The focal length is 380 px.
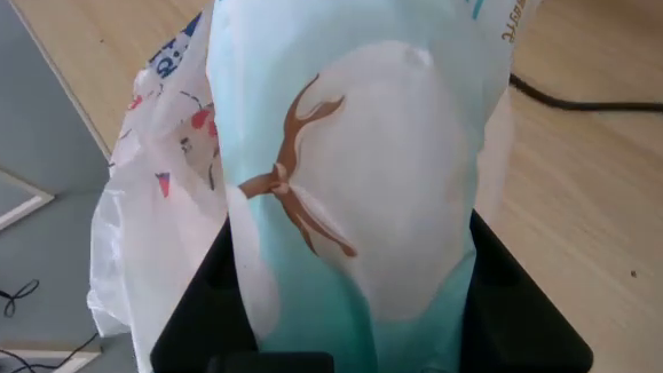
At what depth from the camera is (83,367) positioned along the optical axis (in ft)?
3.259

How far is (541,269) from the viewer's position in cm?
19.8

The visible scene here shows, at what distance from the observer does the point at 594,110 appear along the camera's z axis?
0.803 ft

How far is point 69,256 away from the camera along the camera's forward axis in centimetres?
113.4

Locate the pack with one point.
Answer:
(357,181)

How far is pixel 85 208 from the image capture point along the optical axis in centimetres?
120.0

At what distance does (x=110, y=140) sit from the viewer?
0.347 metres

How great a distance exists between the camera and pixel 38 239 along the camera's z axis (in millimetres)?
1166
